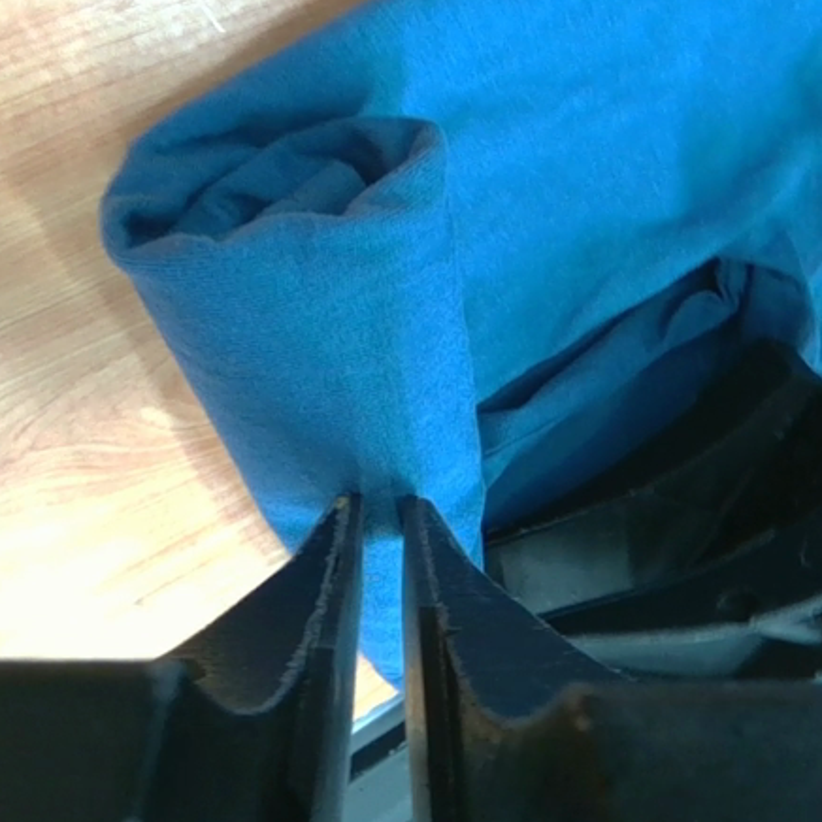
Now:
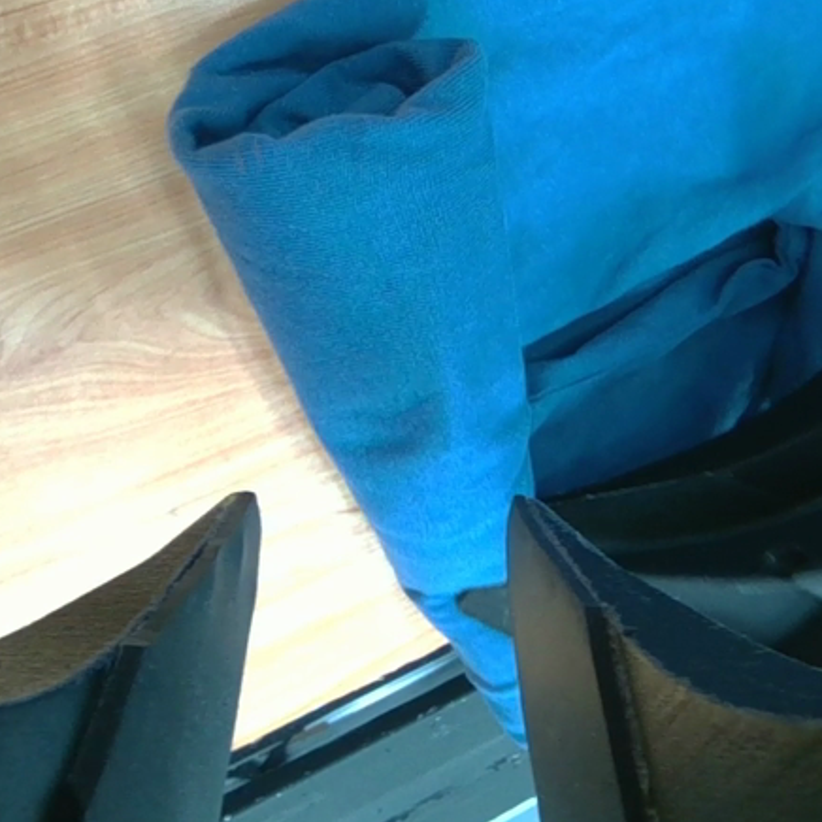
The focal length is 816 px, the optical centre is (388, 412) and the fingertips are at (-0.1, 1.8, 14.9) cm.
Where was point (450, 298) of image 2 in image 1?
[402, 396]
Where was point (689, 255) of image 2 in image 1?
[639, 298]
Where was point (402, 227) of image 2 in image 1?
[353, 329]
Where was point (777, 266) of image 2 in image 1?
[719, 299]
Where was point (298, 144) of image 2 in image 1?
[241, 247]
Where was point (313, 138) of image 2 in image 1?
[257, 241]
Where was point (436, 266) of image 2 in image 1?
[389, 366]
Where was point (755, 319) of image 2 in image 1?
[698, 349]
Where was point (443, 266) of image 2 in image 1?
[396, 366]
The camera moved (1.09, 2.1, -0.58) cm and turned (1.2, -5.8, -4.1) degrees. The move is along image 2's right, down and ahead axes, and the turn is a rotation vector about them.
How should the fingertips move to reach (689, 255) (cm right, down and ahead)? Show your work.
Match in image 1: (639, 298)
Lens distortion: small
With the camera's turn undone = (639, 298) rotated by (-1.2, 5.8, 4.1) degrees = (739, 333)
Parallax in y = 333 − 255 = 78 px
Pixels from centre = 333 − 412 = -79 px
Depth = (focal length × move down − pixels from centre × move ahead) ÷ parallax = (816 × 2.1 − (-79) × (-0.58)) ÷ 78 = (1713.6 − 45.82) ÷ 78 = 1667.78 ÷ 78 = 21.4 cm
Right of the camera = (x − centre x) × depth ÷ focal length = (689 − 388) × 21.4 ÷ 816 = 7.9 cm
Down from the camera = (y − centre y) × depth ÷ focal length = (255 − 412) × 21.4 ÷ 816 = -4.1 cm
Offset = (right, down, depth) − fingertips = (7.9, -4.1, 21.4) − (-0.1, 1.8, 14.9) = (8.0, -5.9, 6.5) cm
Between the fingers? no
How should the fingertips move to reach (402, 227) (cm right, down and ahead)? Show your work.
Match in image 1: (353, 329)
Lens distortion: small
With the camera's turn undone = (353, 329) rotated by (-1.2, 5.8, 4.1) degrees = (441, 347)
Parallax in y = 347 − 227 = 120 px
Pixels from centre = 347 − 412 = -65 px
Depth = (focal length × move down − pixels from centre × move ahead) ÷ parallax = (816 × 2.1 − (-65) × (-0.58)) ÷ 120 = (1713.6 − 37.7) ÷ 120 = 1675.9 ÷ 120 = 14.0 cm
Right of the camera = (x − centre x) × depth ÷ focal length = (402 − 388) × 14.0 ÷ 816 = 0.2 cm
Down from the camera = (y − centre y) × depth ÷ focal length = (227 − 412) × 14.0 ÷ 816 = -3.2 cm
Offset = (right, down, depth) − fingertips = (0.2, -3.2, 14.0) − (-0.1, 1.8, 14.9) = (0.3, -5.0, -0.9) cm
Between the fingers? no
